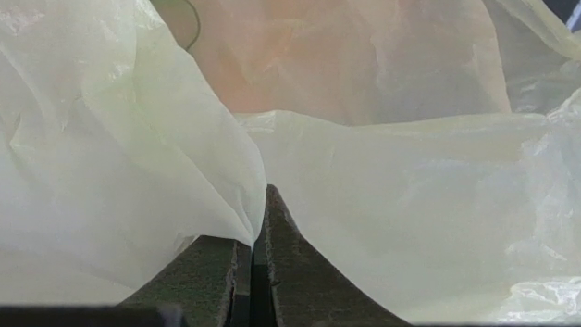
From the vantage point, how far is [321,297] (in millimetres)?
84

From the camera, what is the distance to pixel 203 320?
0.073m

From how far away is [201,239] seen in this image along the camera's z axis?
0.108 meters

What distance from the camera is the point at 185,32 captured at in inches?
10.93

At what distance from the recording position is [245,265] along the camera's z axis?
9.8 cm

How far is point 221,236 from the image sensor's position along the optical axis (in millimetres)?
110

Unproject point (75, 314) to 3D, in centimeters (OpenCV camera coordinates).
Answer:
(-1.2, 0.9, 3.4)

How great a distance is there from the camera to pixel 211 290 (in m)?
0.085

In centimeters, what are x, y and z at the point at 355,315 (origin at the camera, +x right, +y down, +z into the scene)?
(0.8, 1.9, 7.9)

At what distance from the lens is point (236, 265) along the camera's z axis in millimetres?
96
